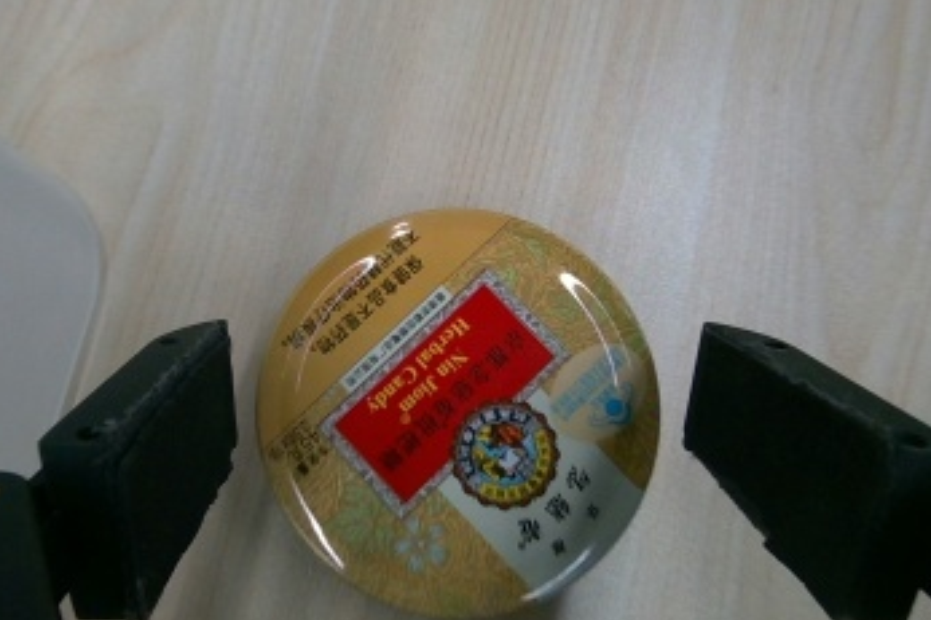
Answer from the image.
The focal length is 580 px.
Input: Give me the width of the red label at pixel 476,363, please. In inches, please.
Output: 0.6 in
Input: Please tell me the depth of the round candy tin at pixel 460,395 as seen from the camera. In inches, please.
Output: 4.0 in
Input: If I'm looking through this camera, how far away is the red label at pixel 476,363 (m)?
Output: 0.102 m
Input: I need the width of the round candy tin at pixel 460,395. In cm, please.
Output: 6.9 cm
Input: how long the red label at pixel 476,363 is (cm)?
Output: 3.6 cm
